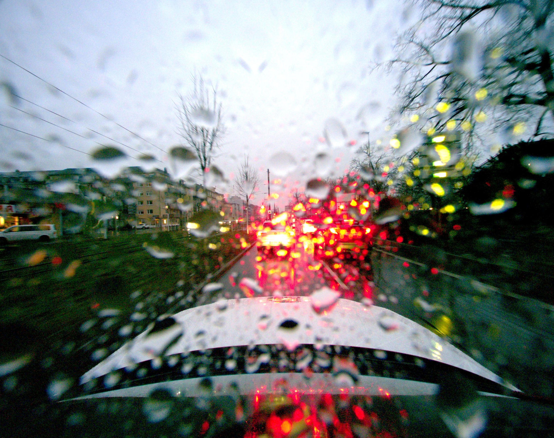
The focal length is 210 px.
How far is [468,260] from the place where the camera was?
23.5 feet

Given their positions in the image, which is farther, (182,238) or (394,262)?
(182,238)

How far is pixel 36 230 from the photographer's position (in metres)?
23.8

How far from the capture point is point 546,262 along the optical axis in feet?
18.8

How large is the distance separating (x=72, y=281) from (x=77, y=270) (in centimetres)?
161

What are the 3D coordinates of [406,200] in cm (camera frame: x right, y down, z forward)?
(645, -88, 1063)

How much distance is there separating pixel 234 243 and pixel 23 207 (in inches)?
1422

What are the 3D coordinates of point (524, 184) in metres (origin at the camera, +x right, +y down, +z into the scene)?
(24.47, -3.34, 20.83)

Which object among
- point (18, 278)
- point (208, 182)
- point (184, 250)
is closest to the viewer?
point (18, 278)

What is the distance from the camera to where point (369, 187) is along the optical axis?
58.0ft

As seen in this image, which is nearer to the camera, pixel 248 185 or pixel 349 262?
pixel 349 262

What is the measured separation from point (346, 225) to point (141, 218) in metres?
70.5

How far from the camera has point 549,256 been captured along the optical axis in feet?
18.7

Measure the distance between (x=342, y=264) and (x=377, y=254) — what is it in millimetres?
1325

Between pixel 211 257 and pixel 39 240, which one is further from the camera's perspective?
pixel 39 240

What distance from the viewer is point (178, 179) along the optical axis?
75.9 meters

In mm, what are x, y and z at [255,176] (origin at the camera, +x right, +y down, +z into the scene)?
(-2241, -3624, 18296)

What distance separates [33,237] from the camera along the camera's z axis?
23529 mm

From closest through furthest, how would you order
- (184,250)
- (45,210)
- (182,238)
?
(184,250) → (182,238) → (45,210)

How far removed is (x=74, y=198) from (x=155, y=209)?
92.6 feet

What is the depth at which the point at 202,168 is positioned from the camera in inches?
337

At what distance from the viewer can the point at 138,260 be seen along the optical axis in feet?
25.6

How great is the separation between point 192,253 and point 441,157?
1235 cm
